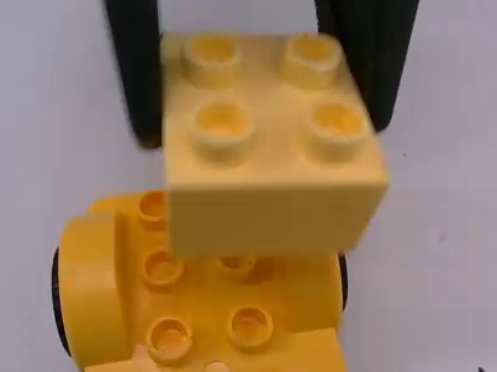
Q1. How wide should I open the fingers to get around the block @ (276, 170)?
A1. It's about 30 mm across.

